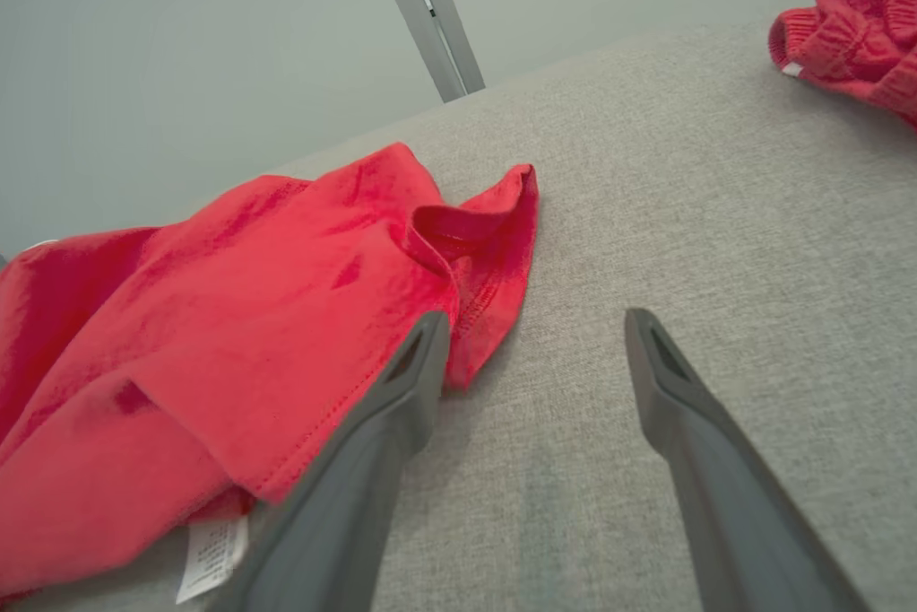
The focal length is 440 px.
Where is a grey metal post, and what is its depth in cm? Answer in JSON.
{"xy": [434, 28], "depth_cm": 64.2}
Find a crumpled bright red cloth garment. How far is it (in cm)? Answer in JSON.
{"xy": [214, 307], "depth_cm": 20.8}
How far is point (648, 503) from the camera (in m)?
0.122
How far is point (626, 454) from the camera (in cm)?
13.2
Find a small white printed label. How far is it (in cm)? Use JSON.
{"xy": [212, 554], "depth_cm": 15.3}
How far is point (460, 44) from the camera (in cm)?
66.1
